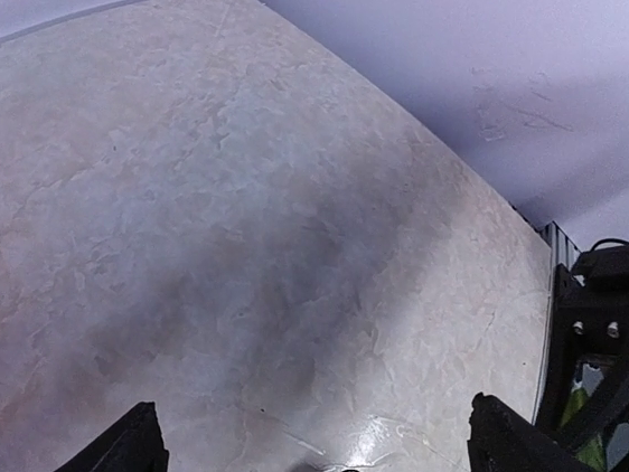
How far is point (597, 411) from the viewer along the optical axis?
0.363 ft

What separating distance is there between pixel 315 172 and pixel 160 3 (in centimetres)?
34.3

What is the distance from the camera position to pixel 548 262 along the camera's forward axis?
1.803ft

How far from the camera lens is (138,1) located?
0.453 metres

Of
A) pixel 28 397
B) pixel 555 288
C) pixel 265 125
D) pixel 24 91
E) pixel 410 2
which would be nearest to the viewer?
pixel 28 397

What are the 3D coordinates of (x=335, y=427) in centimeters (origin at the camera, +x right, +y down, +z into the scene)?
(1.5, 13.9, 26.4)

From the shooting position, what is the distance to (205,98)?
389 millimetres

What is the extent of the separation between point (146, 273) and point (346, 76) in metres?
0.429

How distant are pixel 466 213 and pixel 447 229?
0.208 feet

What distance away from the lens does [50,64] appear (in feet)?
1.039

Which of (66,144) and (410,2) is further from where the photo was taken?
(410,2)

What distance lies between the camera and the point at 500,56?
0.533 m

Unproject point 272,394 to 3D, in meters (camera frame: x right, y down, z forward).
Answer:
(-0.029, 0.110, 0.259)

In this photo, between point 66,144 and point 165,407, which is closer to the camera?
point 165,407

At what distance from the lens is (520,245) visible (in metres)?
0.529

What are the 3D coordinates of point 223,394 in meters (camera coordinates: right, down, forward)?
(-0.060, 0.105, 0.243)

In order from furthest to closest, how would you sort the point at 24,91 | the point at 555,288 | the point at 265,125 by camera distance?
the point at 555,288, the point at 265,125, the point at 24,91

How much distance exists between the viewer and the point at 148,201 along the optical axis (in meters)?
0.295

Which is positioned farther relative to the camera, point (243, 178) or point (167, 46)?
point (167, 46)

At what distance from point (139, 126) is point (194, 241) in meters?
0.129

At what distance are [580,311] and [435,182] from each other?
0.375 metres

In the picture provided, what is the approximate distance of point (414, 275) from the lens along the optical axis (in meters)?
0.387

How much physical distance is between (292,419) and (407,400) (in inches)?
4.15
